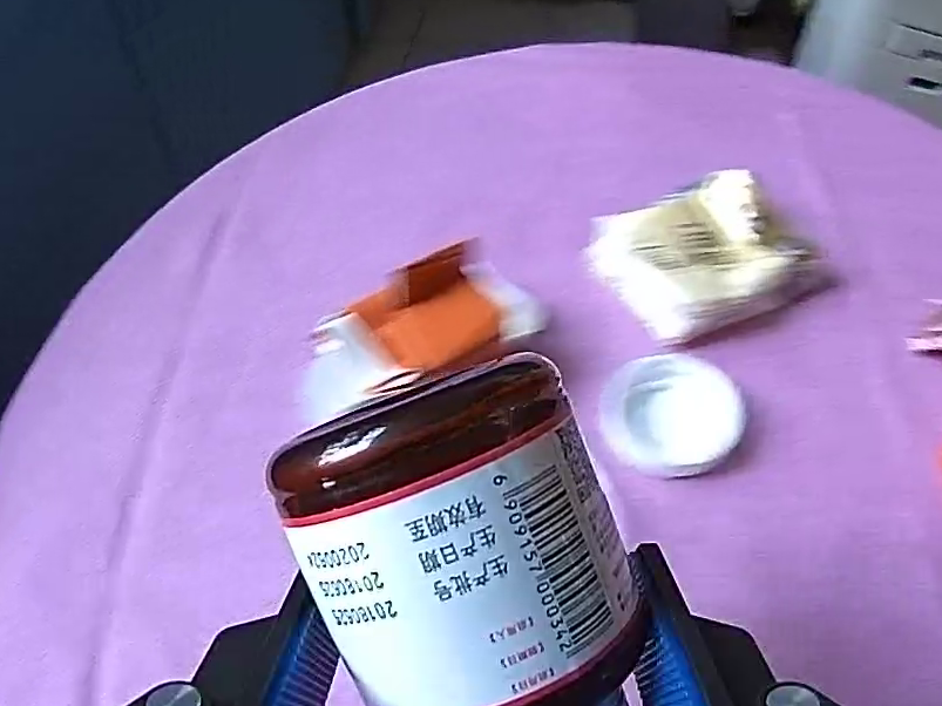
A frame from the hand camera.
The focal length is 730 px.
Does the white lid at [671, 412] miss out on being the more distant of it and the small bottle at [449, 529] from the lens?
no
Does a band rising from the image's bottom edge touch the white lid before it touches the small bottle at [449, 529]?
no
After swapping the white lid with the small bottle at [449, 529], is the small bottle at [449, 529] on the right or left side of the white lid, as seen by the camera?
right
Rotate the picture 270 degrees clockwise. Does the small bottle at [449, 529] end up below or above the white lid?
below
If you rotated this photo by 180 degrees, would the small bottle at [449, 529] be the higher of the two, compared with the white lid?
yes
